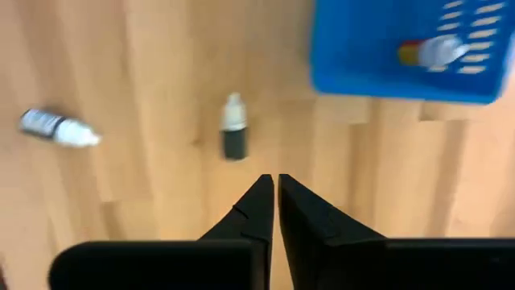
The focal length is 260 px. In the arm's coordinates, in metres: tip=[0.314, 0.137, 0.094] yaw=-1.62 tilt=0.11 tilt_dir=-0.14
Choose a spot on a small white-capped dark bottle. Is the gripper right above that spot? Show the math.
Small white-capped dark bottle: pixel (234, 136)
Going straight down, the gripper lands at: (268, 134)
Error right in the image ~ -0.025 m
Error up in the image ~ 0.002 m
Image right, in the arm's axes = (cos(yaw), sin(yaw)) = (cos(-1.62), sin(-1.62)) = (-0.049, -0.999)
Image up, in the arm's axes = (-sin(yaw), cos(yaw)) = (0.999, -0.049)
Move = error right * image right + error up * image up = -0.025 * (-0.049, -0.999) + 0.002 * (0.999, -0.049) = (0.003, 0.025) m
Target = tip + move = (0.314, 0.137) + (0.003, 0.025) = (0.317, 0.162) m
Length of the move = sqrt(0.003**2 + 0.025**2) = 0.025 m
Lined up (within 0.02 m)? 0.025 >= 0.02, so no
